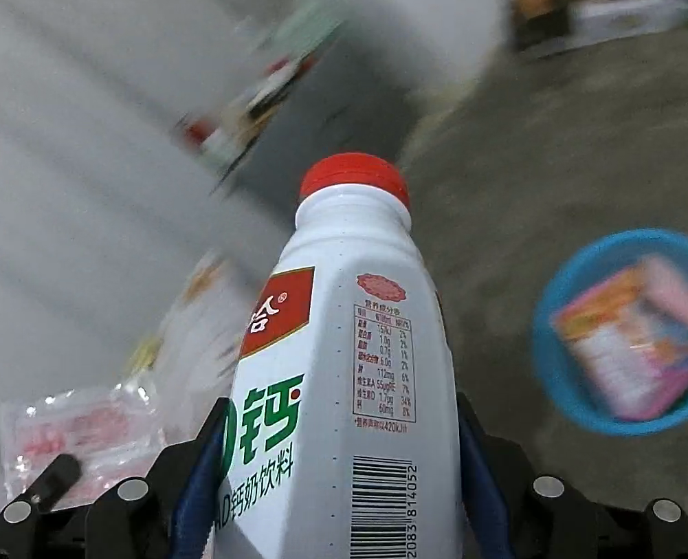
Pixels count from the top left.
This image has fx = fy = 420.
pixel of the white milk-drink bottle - 339,434
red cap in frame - Yes.
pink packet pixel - 635,337
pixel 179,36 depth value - 44.5 inches.
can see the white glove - No.
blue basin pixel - 547,325
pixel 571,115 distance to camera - 34.9 inches.
